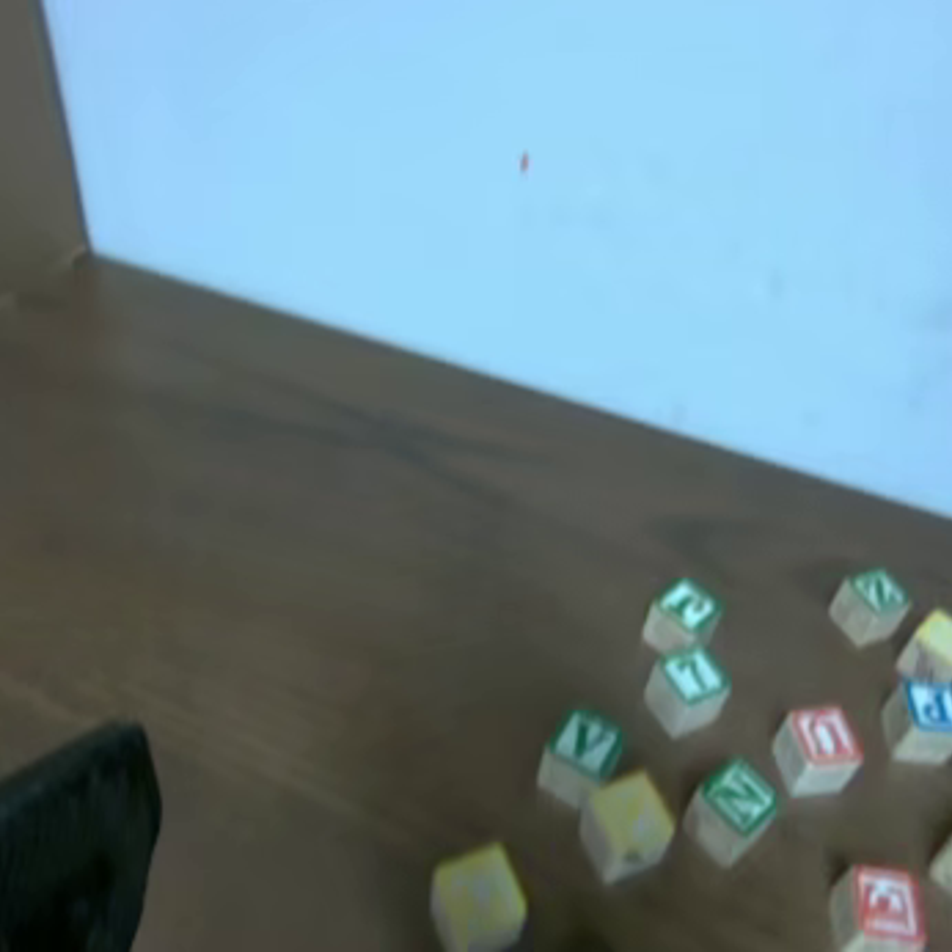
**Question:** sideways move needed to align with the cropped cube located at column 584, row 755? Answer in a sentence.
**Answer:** Laterally, the cropped cube located at column 584, row 755 lies away from the gripper tips by 1.0 cm right.

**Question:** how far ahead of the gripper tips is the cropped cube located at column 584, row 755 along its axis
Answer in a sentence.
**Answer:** Ignoring sideways offset, the cropped cube located at column 584, row 755 is ahead of the fingertips along the gripper's pointing direction by 23.9 cm.

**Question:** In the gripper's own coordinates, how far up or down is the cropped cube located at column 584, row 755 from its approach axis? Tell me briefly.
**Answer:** Move 23.3 cm down.

